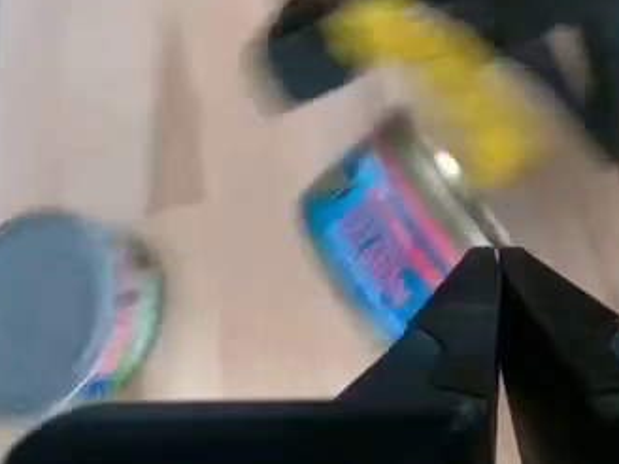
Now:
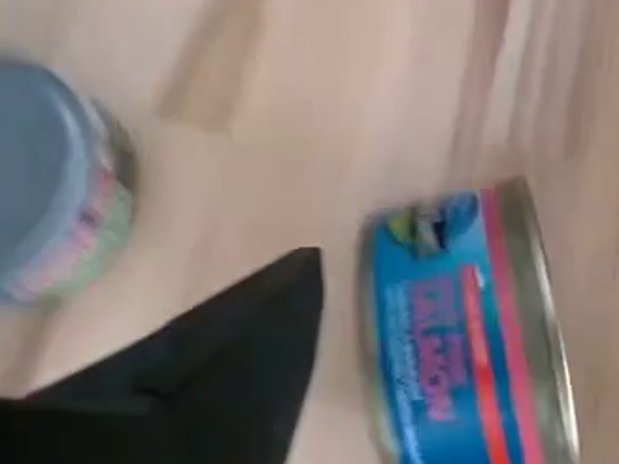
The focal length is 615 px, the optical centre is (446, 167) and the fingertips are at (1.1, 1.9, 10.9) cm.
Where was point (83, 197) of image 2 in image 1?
[115, 287]
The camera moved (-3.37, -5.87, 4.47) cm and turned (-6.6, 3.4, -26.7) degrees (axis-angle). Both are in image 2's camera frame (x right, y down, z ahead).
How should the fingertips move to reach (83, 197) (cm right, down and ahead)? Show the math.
In image 1: (115, 287)
Lens distortion: small
Corrected for the turn = (115, 287) rotated by (6.6, -3.4, 26.7) degrees = (65, 46)
Parallax in y = 46 - 197 = -151 px
Pixels from centre = 46 - 167 = -121 px
Depth = (focal length × move down - pixels from centre × move ahead) / parallax = (615 × (-5.87) - (-121) × 4.47) / (-151) = (-3610.05 - (-540.87)) / (-151) = -3069.18 / (-151) = 20.3 cm
Right of the camera = (x - centre x) × depth / focal length = (83 - 446) × 20.3 / 615 = -12.0 cm
Down from the camera = (y - centre y) × depth / focal length = (197 - 167) × 20.3 / 615 = 1.0 cm
From the fingertips = (right, down, depth) - fingertips = (-12.0, 1.0, 20.3) - (1.1, 1.9, 10.9) = (-13.1, -0.9, 9.4) cm
Is that point where the fingertips would close? no
